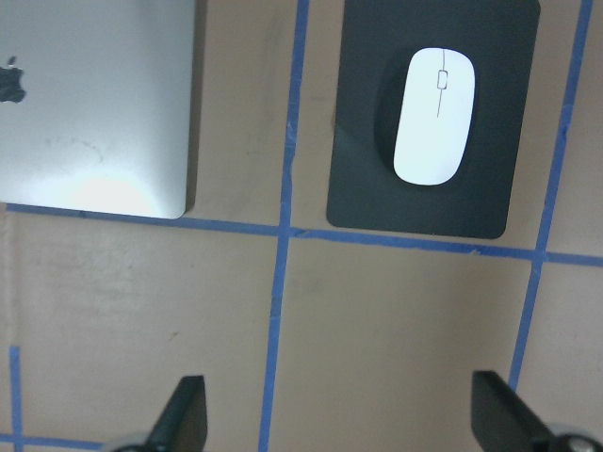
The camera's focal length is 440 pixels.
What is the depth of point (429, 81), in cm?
35.7
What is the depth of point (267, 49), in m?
0.37
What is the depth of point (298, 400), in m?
0.43
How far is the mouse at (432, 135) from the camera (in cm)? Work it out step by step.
Actual span ≈ 11.2 cm
Edge pixels: (424, 184), (447, 49)
Apparent span = sqrt((447 - 424)^2 + (184 - 49)^2) = 137 px
Depth = focal length * actual span / apparent span = 440 * 11.2 / 137 = 36.0 cm
